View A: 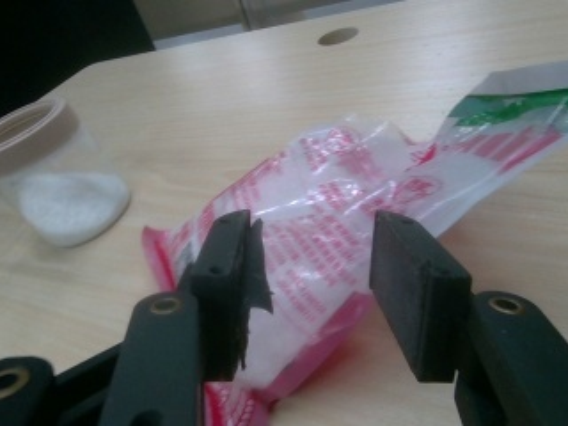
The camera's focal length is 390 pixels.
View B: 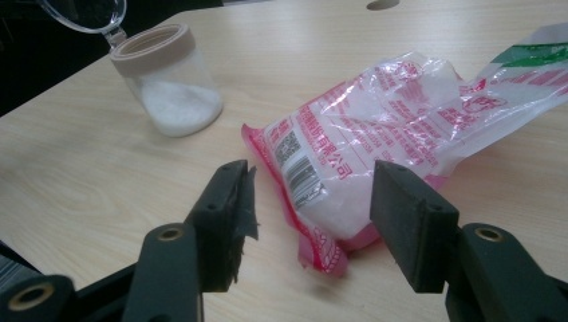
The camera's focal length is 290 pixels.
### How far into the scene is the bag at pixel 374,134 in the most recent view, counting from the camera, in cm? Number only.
15.9

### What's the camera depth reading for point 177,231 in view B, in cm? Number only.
6.8

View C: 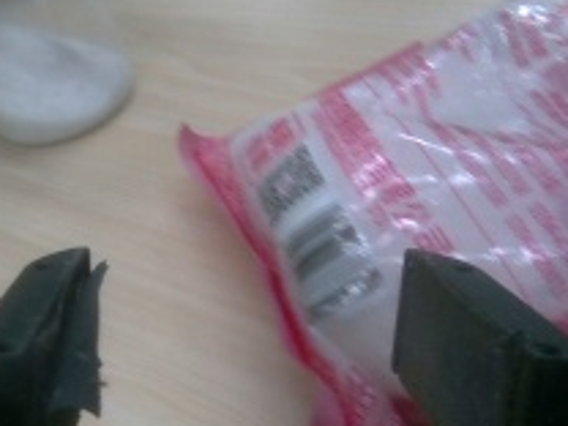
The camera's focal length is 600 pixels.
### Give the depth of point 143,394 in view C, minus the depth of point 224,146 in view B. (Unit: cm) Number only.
-10.5

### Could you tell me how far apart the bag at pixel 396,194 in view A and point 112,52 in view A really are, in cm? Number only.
140.8

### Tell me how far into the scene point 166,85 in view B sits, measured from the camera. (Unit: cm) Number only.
27.4

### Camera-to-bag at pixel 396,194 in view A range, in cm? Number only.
15.4

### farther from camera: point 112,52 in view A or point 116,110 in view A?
point 112,52 in view A

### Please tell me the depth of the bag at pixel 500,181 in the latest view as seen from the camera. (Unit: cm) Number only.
14.8

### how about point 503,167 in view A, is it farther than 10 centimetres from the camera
Yes.

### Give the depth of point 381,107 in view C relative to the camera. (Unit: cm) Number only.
17.9

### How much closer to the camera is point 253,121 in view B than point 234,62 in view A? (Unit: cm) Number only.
20.2

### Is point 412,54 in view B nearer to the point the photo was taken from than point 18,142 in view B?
Yes.

